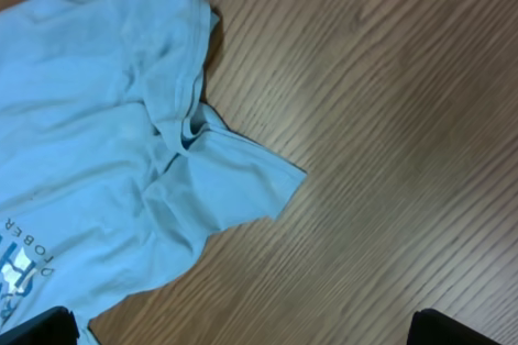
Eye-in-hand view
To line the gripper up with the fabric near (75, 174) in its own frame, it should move 7.5 in to the left and 2.9 in down.
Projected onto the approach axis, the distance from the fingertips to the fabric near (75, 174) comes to 11.9 in.
